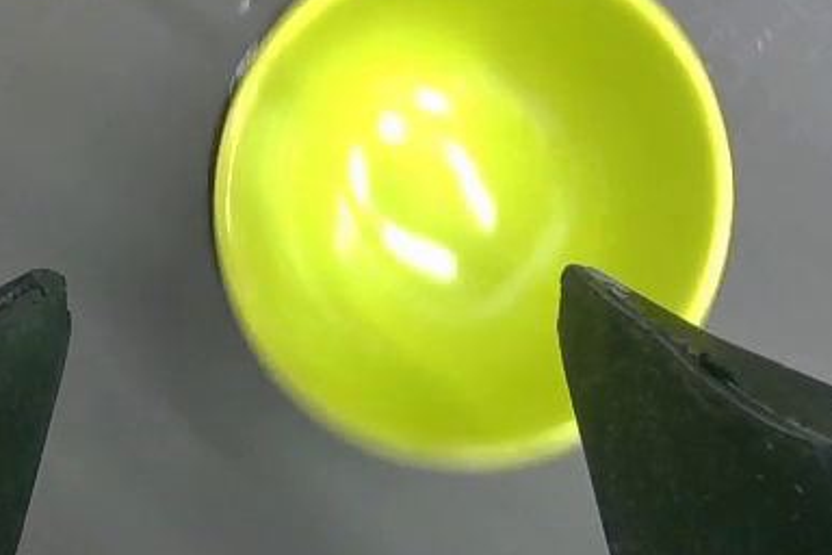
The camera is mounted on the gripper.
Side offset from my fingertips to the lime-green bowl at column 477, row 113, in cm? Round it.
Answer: 5 to the right
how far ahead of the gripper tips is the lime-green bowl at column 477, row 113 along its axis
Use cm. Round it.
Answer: 8
